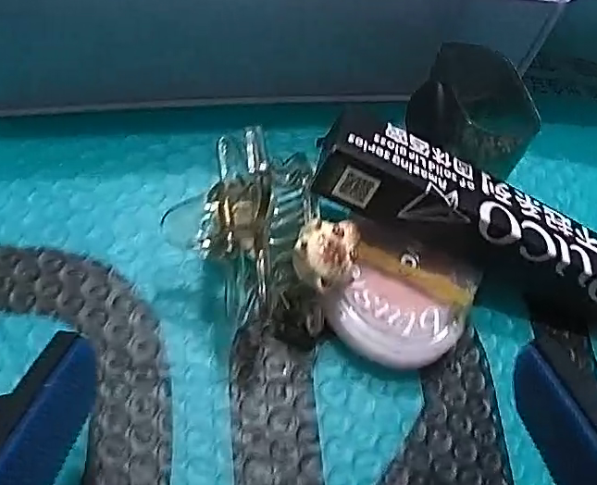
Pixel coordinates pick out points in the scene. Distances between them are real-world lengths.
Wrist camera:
The direct distance between the spot at 163,153 and the spot at 62,38 works out to 5.3 cm.
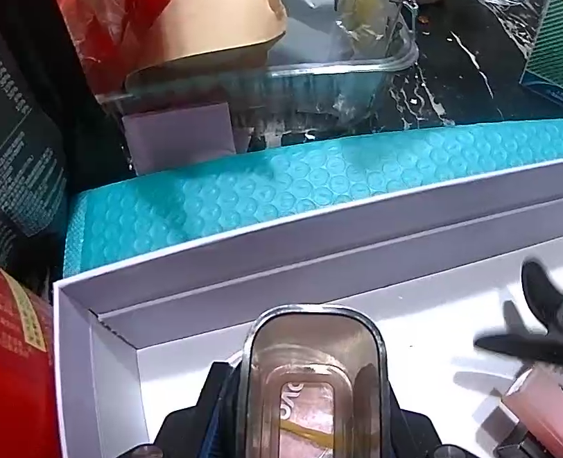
The direct distance between the spot at 44,105 and the spot at 453,71 works out to 22.3 cm.
